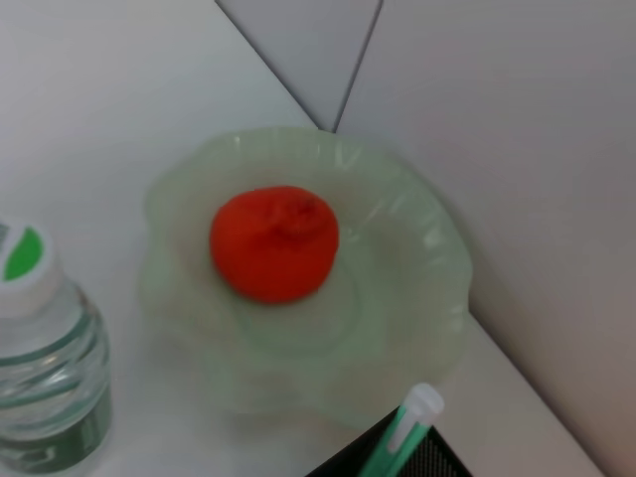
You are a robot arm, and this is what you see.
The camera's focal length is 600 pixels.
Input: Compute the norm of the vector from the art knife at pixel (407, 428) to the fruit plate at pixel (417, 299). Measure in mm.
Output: 161 millimeters
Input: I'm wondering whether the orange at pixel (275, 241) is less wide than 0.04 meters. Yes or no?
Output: no
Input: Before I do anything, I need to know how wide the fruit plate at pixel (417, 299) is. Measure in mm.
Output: 209 millimeters
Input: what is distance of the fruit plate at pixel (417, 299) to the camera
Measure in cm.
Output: 41.8 centimeters
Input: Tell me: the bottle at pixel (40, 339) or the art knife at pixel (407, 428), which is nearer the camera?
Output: the bottle
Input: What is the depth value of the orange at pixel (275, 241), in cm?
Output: 37.6 centimeters
